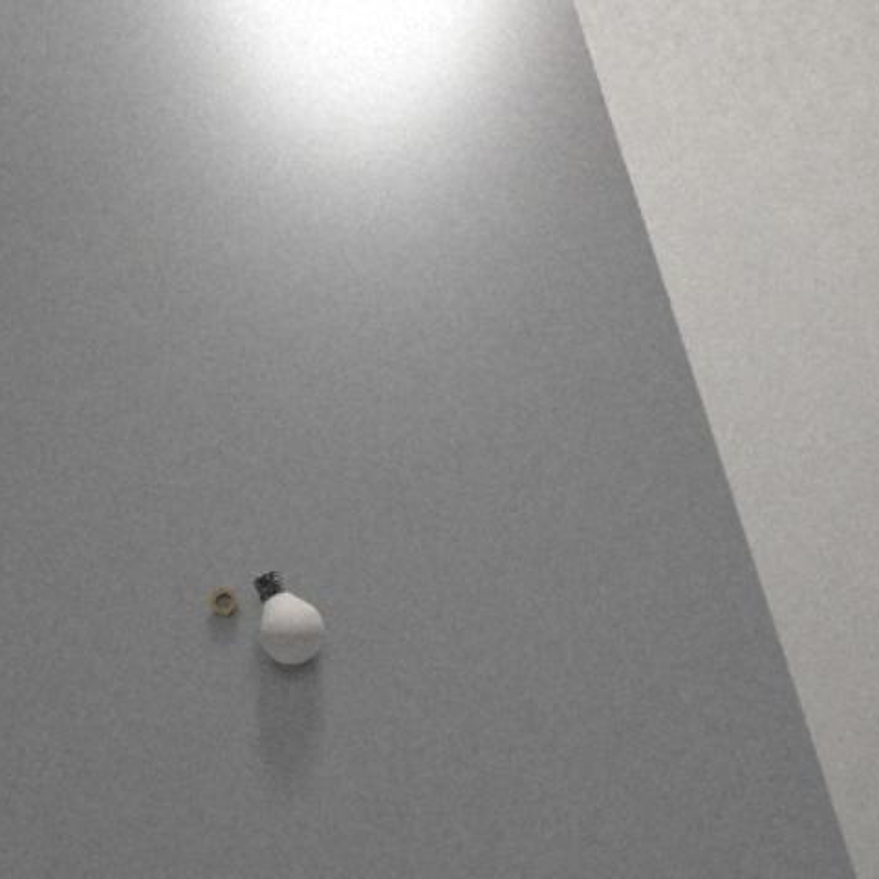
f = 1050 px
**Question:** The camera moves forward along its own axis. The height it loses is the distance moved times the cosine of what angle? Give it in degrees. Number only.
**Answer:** 26

